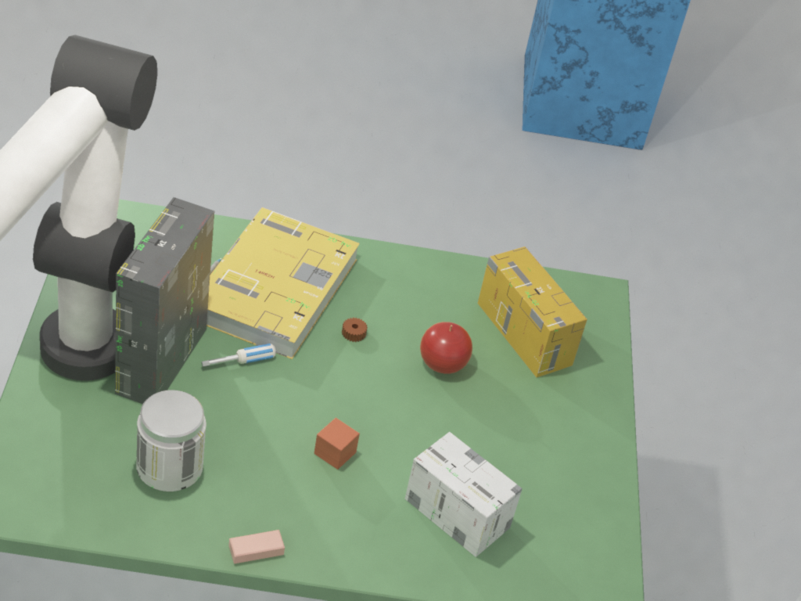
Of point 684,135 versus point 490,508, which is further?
point 684,135

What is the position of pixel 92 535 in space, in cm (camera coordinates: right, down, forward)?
(-37.5, 28.6, 179.6)

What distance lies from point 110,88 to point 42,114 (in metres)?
0.085

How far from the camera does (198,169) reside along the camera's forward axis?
334.5 centimetres

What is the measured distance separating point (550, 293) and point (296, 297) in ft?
1.182

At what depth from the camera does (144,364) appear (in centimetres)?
190.3

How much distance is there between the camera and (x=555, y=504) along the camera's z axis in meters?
1.933

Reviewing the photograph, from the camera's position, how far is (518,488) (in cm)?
183.7

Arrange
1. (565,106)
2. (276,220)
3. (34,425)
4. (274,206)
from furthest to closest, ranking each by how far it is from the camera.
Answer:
(565,106) > (274,206) > (276,220) > (34,425)

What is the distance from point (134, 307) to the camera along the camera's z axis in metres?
1.840

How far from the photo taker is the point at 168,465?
1.817 metres

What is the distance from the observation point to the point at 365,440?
1966 mm

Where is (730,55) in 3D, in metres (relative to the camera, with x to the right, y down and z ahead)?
(0.897, -0.664, 4.003)

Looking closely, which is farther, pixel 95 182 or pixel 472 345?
pixel 472 345

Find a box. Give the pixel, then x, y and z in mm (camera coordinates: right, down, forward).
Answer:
(163, 300), at (-295, 0, 1831)

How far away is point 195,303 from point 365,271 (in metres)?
0.325

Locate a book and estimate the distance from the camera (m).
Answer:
[278, 281], 2.115 m

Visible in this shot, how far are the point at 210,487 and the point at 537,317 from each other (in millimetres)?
513

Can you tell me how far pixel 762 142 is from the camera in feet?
12.247
